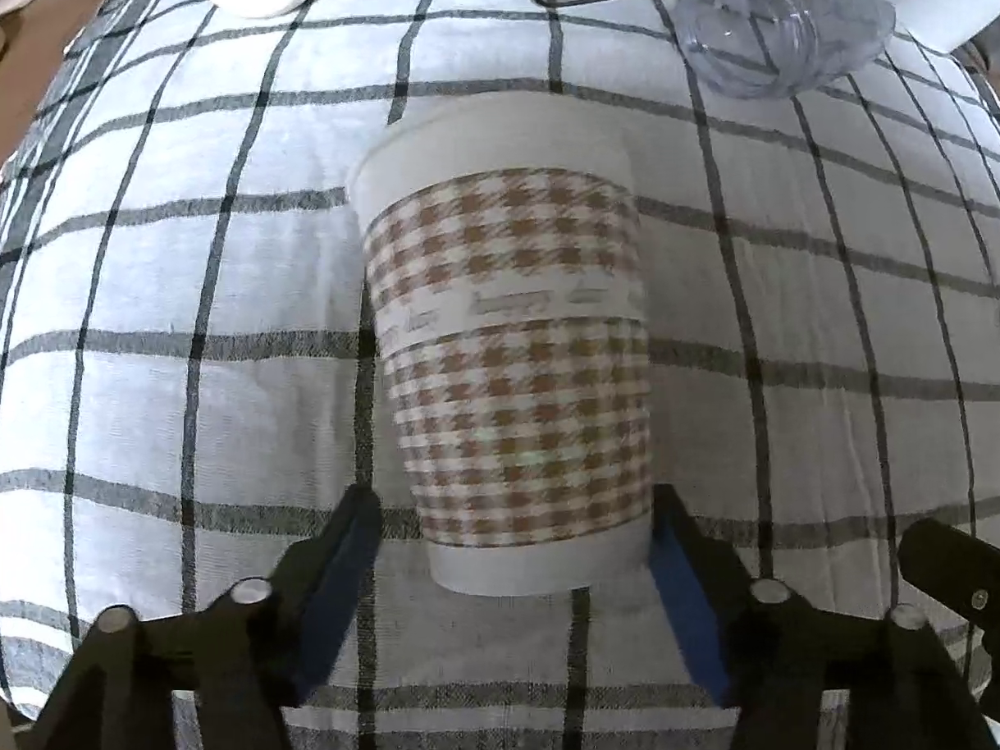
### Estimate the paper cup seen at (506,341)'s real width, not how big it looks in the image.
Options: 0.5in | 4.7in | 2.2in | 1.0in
2.2in

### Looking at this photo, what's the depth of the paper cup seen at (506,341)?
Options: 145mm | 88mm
88mm

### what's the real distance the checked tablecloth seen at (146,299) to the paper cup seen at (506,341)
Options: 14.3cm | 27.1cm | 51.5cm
14.3cm

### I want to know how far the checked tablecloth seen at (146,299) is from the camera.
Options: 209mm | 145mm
145mm

